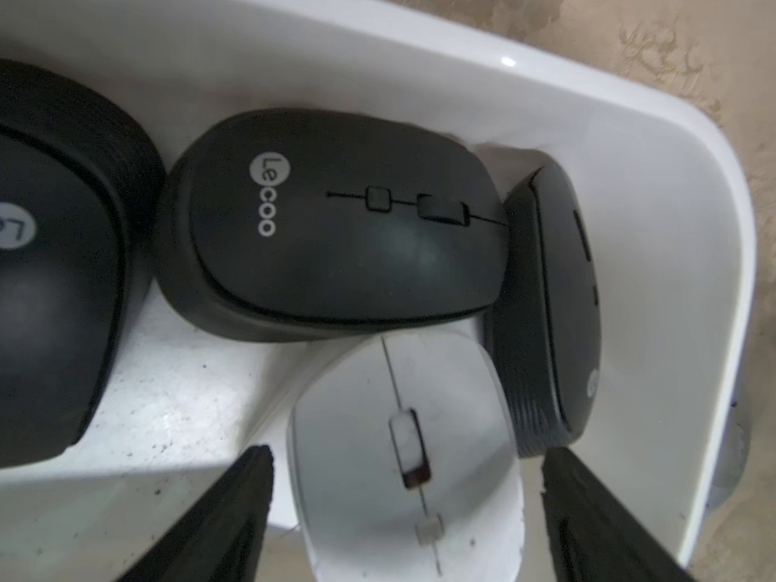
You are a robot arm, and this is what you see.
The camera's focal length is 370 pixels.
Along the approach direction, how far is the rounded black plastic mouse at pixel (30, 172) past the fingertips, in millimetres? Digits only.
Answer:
11
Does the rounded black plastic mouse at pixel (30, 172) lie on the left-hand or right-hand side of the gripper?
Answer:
left
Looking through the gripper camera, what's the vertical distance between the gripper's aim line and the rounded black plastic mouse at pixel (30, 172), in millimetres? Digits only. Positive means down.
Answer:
-68
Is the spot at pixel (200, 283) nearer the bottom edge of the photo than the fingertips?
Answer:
no
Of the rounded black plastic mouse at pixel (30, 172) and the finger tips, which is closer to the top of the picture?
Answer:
the rounded black plastic mouse at pixel (30, 172)
